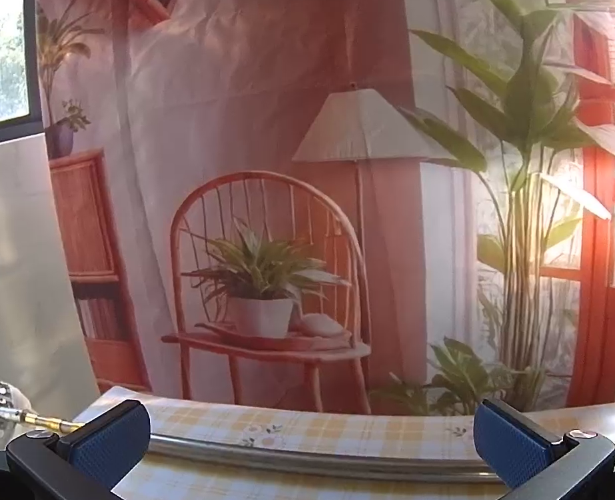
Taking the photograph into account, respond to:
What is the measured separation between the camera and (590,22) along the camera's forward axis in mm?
656

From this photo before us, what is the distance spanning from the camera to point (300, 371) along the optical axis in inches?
39.04

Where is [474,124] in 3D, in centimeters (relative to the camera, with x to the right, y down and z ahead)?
(27.1, -20.8, 76.8)

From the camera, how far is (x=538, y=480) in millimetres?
70

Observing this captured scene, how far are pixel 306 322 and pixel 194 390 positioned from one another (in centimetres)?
34.4

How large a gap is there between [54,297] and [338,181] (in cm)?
95.0

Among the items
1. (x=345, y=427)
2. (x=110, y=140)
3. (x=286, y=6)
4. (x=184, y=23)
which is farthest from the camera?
(x=110, y=140)

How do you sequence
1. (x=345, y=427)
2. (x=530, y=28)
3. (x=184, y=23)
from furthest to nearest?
(x=184, y=23) > (x=530, y=28) > (x=345, y=427)

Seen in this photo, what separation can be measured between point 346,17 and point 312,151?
24.5 cm

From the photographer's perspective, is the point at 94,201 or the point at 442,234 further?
the point at 94,201

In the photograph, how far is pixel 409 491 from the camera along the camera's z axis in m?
0.485

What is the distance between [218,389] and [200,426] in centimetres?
42.3

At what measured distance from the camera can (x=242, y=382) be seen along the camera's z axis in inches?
41.22

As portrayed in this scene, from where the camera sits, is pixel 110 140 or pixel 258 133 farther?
pixel 110 140

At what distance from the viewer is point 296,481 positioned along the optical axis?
0.524 metres

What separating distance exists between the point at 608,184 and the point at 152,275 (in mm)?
911

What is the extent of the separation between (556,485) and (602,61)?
0.818 meters

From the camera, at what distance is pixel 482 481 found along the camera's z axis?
47.0 centimetres

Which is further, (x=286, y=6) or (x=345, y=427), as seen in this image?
(x=286, y=6)

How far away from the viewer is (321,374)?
0.979 m

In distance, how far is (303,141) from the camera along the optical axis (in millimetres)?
865

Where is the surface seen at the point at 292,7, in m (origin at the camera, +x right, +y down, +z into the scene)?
(-0.027, -0.427, 0.807)

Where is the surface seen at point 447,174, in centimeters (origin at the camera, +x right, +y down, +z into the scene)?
(23.2, -12.8, 80.4)
